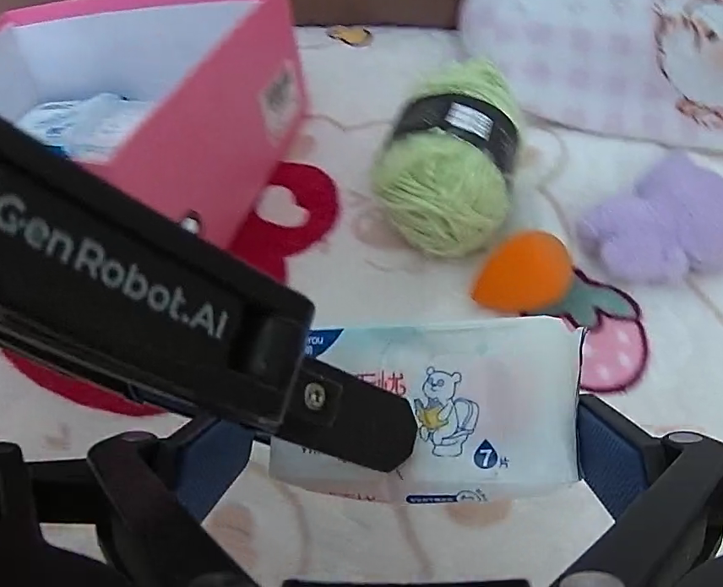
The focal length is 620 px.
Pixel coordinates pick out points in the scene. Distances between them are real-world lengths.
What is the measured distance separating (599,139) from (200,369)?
38.1 centimetres

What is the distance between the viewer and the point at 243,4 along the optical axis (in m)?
0.40

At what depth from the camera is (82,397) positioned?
12.17 inches

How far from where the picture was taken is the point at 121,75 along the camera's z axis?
0.48m

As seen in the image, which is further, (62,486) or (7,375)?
(7,375)

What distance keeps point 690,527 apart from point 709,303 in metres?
0.27

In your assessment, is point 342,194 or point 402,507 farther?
point 342,194

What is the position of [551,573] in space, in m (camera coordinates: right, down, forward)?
(0.073, 0.111, 0.223)

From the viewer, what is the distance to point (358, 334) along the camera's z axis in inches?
6.36

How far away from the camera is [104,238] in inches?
2.66

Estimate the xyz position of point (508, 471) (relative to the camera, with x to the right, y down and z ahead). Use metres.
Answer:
(0.032, 0.039, 0.131)

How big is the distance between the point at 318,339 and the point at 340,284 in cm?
18.2

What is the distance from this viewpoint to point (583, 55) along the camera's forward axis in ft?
1.25

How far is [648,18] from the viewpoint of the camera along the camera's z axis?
35.6 centimetres

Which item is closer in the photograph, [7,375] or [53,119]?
[7,375]

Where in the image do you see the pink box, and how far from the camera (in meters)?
[208, 95], 0.320 meters

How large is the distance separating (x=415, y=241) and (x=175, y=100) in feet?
0.48

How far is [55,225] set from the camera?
6.3 centimetres
